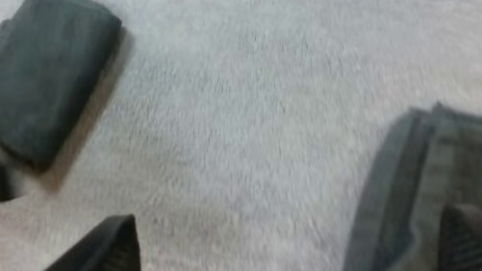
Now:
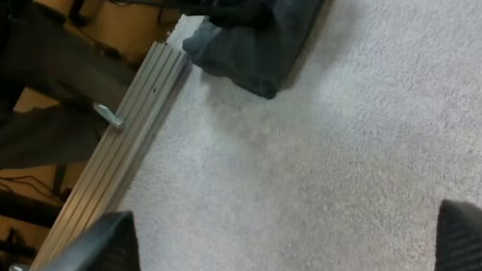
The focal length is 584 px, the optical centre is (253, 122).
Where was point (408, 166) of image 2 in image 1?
[201, 263]
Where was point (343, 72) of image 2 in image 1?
[128, 142]
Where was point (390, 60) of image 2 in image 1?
[178, 131]
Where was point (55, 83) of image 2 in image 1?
out of view
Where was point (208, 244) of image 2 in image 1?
out of view
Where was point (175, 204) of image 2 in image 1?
out of view
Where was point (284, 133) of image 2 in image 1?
[62, 214]
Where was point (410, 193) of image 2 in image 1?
out of view
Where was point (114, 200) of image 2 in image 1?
out of view
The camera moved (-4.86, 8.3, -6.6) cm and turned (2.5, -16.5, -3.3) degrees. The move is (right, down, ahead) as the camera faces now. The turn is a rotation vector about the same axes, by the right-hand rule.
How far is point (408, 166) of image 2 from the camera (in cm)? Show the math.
Same point in image 1: (201, 263)
Lens distortion: small
Corrected for the turn = (201, 263) rotated by (-2.5, 16.5, 3.3) degrees = (362, 294)
Shift in y = 294 − 166 = 128 px
Pixels from centre = 294 − 122 = 172 px
Depth = (focal length × move down − pixels from centre × move ahead) ÷ shift = (584 × 8.3 − 172 × (-6.6)) ÷ 128 = (4847.2 − (-1135.2)) ÷ 128 = 5982.4 ÷ 128 = 46.7 cm
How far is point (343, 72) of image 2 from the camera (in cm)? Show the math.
Same point in image 1: (128, 142)
Lens distortion: small
Corrected for the turn = (128, 142) rotated by (-2.5, 16.5, 3.3) degrees = (296, 165)
Shift in y = 165 − 72 = 93 px
Pixels from centre = 165 − 122 = 43 px
Depth = (focal length × move down − pixels from centre × move ahead) ÷ shift = (584 × 8.3 − 43 × (-6.6)) ÷ 93 = (4847.2 − (-283.8)) ÷ 93 = 5131 ÷ 93 = 55.2 cm
